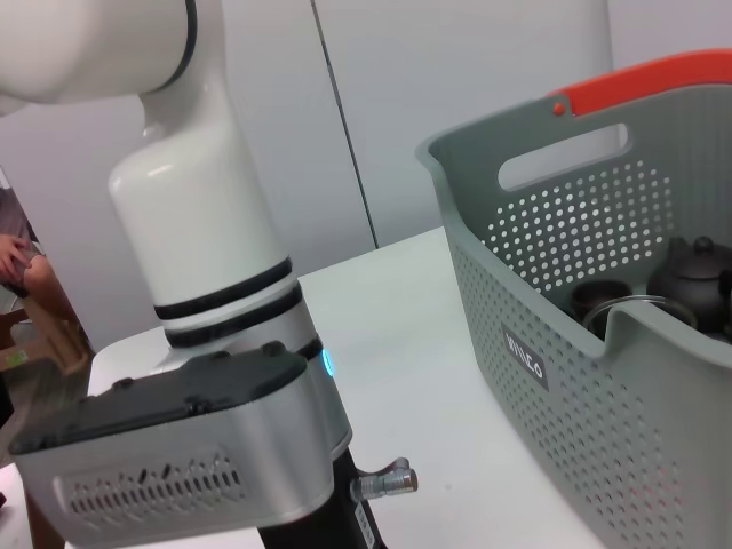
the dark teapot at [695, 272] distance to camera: 0.537 metres
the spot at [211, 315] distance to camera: 0.269 metres
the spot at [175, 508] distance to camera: 0.224 metres
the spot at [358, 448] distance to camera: 0.525 metres
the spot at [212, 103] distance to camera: 0.270 metres
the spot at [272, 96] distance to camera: 0.808 metres
